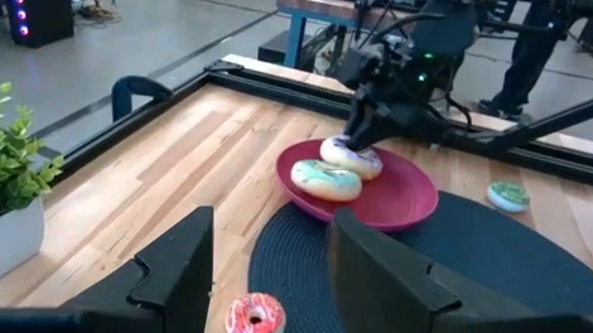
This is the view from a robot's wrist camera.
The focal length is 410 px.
Q1. Mirror the photo across its vertical centre line. From the pink donut at <255, 317>, which way is the cream donut at <361, 162> now, right or left?
A1. left

Q2. If the cream donut at <361, 162> gets picked up only if it is not closer to the camera than the pink donut at <255, 317>, does the cream donut at <361, 162> get picked up?
A2. yes

Q3. If the pink donut at <255, 317> slides right in the image, does the sideways gap between it and the cream donut at <361, 162> get smaller?
A3. yes

Q4. Pushing a blind up over this picture from the bottom, which disappears first: the cream donut at <361, 162> or the pink donut at <255, 317>?
A4. the pink donut

Q5. Would it be incorrect to say the cream donut at <361, 162> sits farther from the lens than the pink donut at <255, 317>?
A5. no

